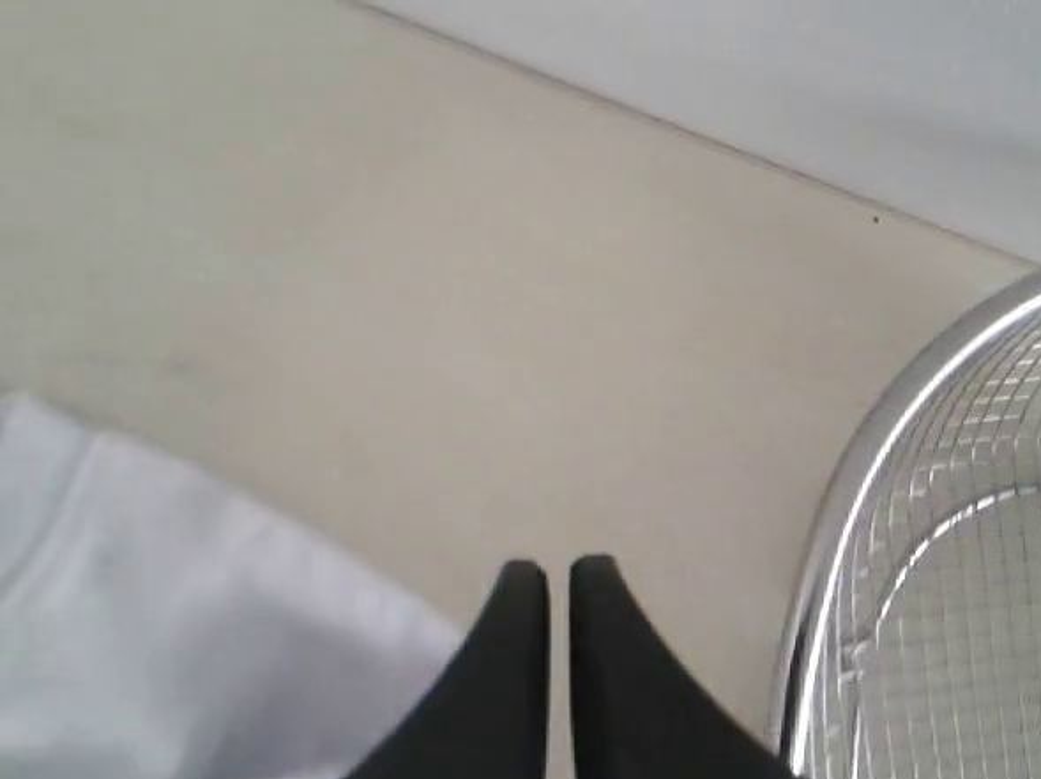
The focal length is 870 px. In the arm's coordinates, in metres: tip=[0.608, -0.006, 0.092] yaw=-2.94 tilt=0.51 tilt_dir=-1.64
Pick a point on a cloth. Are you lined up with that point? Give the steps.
Cloth: pixel (205, 663)
Where the gripper would land: (504, 575)
Gap right in the picture ~ -0.067 m
Gap up in the picture ~ -0.019 m
Picture right, in the arm's axes = (cos(yaw), sin(yaw)) = (cos(-2.94), sin(-2.94)) = (-0.980, -0.200)
Picture up, in the arm's axes = (-sin(yaw), cos(yaw)) = (0.200, -0.980)
Move = gap right * picture right + gap up * picture up = -0.067 * (-0.980, -0.200) + (-0.019) * (0.200, -0.980) = (0.062, 0.032) m
Goal = tip + move = (0.608, -0.006) + (0.062, 0.032) = (0.670, 0.026) m
Distance to move = sqrt(0.062**2 + 0.032**2) = 0.070 m
Lined up (within 0.02 m)? 0.070 >= 0.02, so no
